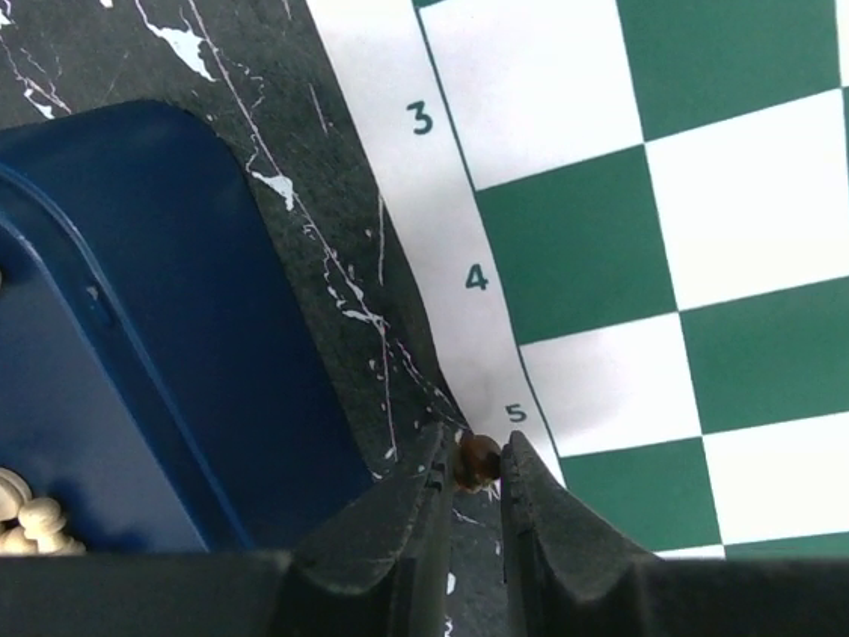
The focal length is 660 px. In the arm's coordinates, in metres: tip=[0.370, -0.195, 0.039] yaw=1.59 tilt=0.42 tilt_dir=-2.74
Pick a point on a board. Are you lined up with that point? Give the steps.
Board: at (762, 209)
Where the gripper would land: (488, 400)
Offset right in the image ~ 0.057 m
Offset up in the image ~ 0.051 m
Image right, in the arm's axes = (cos(yaw), sin(yaw)) = (cos(1.59), sin(1.59)) = (-0.019, 1.000)
Image up, in the arm's axes = (-sin(yaw), cos(yaw)) = (-1.000, -0.019)
Move = offset right * image right + offset up * image up = 0.057 * (-0.019, 1.000) + 0.051 * (-1.000, -0.019) = (-0.052, 0.056) m
New position = tip + move = (0.370, -0.195) + (-0.052, 0.056) = (0.318, -0.139) m
Distance to move = sqrt((-0.052)**2 + 0.056**2) = 0.076 m
Lined up (within 0.02 m)? 0.076 >= 0.02, so no
